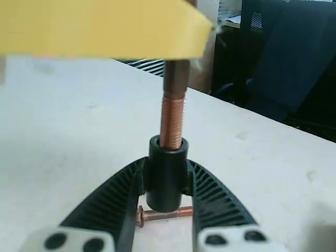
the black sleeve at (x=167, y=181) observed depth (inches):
4.8
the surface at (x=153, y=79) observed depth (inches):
21.1
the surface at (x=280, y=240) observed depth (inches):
9.3
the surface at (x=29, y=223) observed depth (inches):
8.7
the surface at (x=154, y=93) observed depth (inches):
19.0
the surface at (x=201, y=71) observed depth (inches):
64.6
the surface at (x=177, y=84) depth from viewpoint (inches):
4.2
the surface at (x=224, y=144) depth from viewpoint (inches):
14.2
